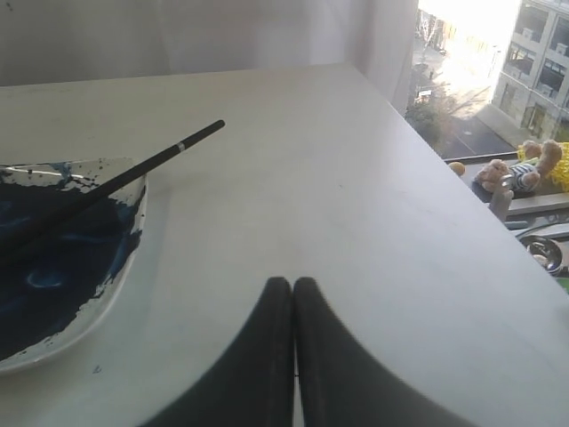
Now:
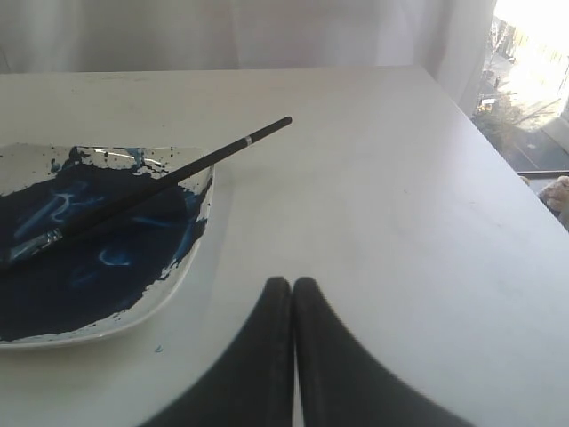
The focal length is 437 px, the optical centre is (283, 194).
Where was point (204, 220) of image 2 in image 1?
[139, 231]
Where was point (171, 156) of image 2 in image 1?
[100, 168]
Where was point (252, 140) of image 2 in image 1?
[185, 146]
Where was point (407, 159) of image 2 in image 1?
[341, 155]
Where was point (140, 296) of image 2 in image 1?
[74, 317]
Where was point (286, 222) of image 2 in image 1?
[224, 227]
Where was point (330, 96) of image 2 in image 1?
[264, 97]
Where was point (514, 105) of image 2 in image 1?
[448, 95]
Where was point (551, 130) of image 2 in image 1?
[484, 116]
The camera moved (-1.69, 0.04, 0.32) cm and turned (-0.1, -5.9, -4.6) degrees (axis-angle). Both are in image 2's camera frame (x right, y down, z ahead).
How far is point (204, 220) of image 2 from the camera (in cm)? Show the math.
Match in image 1: (139, 231)
Lens distortion: small
Corrected for the turn = (139, 231) rotated by (0.1, 5.9, 4.6) degrees = (185, 220)
Parallax in x = 185 − 204 = -19 px
Pixels from centre = 185 − 283 = -98 px
Depth = (focal length × move right − pixels from centre × move ahead) ÷ parallax = (437 × (-1.69) − (-98) × 0.32) ÷ (-19) = (-738.53 − (-31.36)) ÷ (-19) = -707.17 ÷ (-19) = 37.2 cm
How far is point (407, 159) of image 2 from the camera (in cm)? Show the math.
Match in image 1: (341, 155)
Lens distortion: small
Corrected for the turn = (341, 155) rotated by (0.1, 5.9, 4.6) degrees = (391, 160)
Parallax in x = 391 − 407 = -16 px
Pixels from centre = 391 − 283 = 108 px
Depth = (focal length × move right − pixels from centre × move ahead) ÷ parallax = (437 × (-1.69) − 108 × 0.32) ÷ (-16) = (-738.53 − 34.56) ÷ (-16) = -773.09 ÷ (-16) = 48.3 cm
